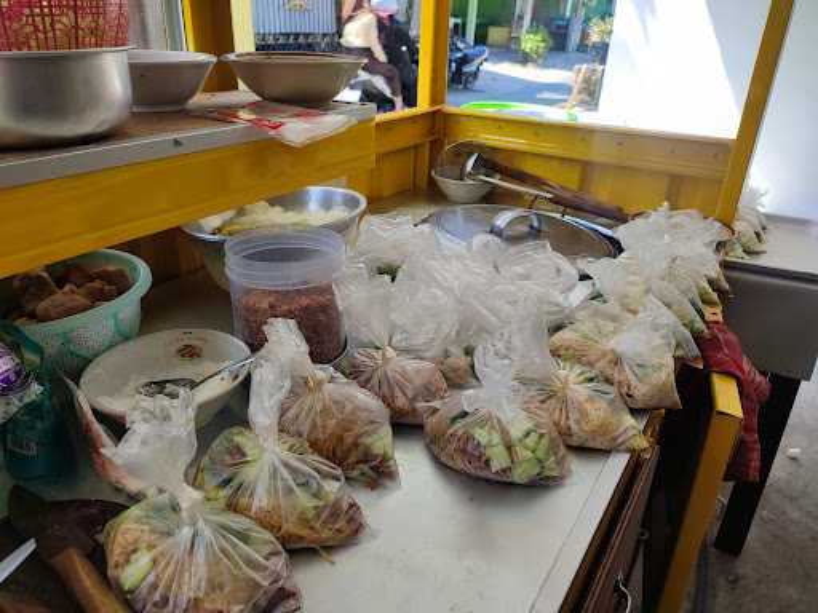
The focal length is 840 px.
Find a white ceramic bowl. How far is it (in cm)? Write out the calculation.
Position in the image: (162, 366)
Edge pixels: (80, 382), (248, 355)
Apparent span = sqrt((248 - 80)**2 + (382 - 355)**2) = 170 px
Physical span ~ 19.6 cm
Depth = focal length * physical span / apparent span = 840 * 19.6 / 170 = 96.8 cm
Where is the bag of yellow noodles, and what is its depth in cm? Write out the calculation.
Position in the image: (331, 411)
Edge pixels: (264, 328), (389, 481)
Apparent span = sqrt((389 - 264)**2 + (481 - 328)**2) = 198 px
Physical span ~ 20.4 cm
Depth = focal length * physical span / apparent span = 840 * 20.4 / 198 = 86.5 cm
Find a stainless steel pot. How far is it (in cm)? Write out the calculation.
Position in the image: (526, 232)
Edge pixels: (427, 217), (615, 243)
Apparent span = sqrt((615 - 427)**2 + (243 - 217)**2) = 190 px
Physical span ~ 32.9 cm
Depth = focal length * physical span / apparent span = 840 * 32.9 / 190 = 145.5 cm
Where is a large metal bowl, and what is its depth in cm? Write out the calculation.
Position in the image: (288, 203)
Edge pixels: (200, 251), (365, 197)
Apparent span = sqrt((365 - 200)**2 + (251 - 197)**2) = 174 px
Physical span ~ 25.5 cm
Depth = focal length * physical span / apparent span = 840 * 25.5 / 174 = 123.1 cm
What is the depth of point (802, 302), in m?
1.432
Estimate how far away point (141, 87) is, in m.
0.902
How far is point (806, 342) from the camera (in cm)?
146.6
